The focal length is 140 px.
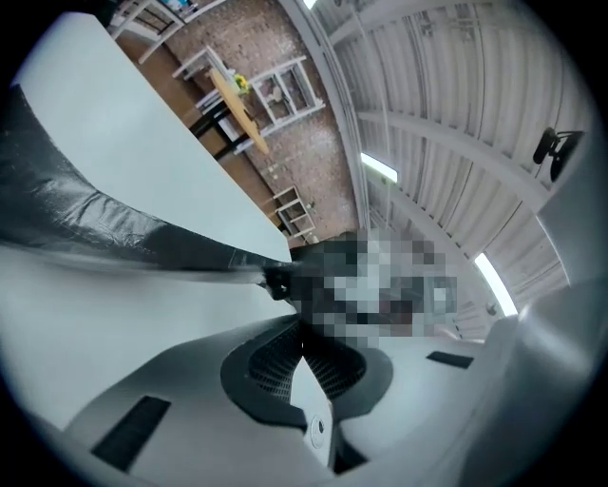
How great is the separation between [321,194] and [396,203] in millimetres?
2247

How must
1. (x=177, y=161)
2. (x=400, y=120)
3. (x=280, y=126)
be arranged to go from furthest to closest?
(x=280, y=126)
(x=400, y=120)
(x=177, y=161)

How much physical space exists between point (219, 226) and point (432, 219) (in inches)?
141.42

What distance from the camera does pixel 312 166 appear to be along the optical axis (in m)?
3.68

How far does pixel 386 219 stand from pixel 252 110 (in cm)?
468.1

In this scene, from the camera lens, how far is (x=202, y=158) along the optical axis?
227 mm

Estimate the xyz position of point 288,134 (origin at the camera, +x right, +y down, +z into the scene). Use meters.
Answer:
(-0.296, -2.462, 2.910)

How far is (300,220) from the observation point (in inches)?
198.18

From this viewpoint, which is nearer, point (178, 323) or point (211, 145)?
point (178, 323)

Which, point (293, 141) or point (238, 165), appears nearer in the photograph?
point (238, 165)

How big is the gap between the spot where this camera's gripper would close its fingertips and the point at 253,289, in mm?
146

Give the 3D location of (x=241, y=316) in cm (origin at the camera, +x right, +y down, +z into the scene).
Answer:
(-8.1, 10.5, 17.4)

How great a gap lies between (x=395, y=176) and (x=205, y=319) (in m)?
2.87

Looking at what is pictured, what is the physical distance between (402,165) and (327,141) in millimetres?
1915

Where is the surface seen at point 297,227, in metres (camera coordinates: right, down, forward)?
(-0.120, -0.440, 5.288)

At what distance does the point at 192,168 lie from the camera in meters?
0.19

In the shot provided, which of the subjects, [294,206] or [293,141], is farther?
[294,206]

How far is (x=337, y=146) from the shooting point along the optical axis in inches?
133.73

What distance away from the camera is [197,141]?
22.1 cm

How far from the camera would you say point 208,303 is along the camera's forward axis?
13.7 cm

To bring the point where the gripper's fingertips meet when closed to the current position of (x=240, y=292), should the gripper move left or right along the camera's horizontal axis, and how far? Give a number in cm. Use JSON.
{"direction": "left", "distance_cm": 9.7}

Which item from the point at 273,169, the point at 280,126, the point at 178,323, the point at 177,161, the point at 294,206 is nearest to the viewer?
the point at 178,323

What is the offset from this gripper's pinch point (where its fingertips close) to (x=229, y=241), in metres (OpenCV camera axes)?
(-0.128, -0.051, 0.116)

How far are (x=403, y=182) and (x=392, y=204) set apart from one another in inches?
36.69

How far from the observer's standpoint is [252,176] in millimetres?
3009

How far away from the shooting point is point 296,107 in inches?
97.93

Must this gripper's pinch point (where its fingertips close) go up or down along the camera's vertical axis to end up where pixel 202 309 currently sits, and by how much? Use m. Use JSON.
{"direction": "down", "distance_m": 0.022}
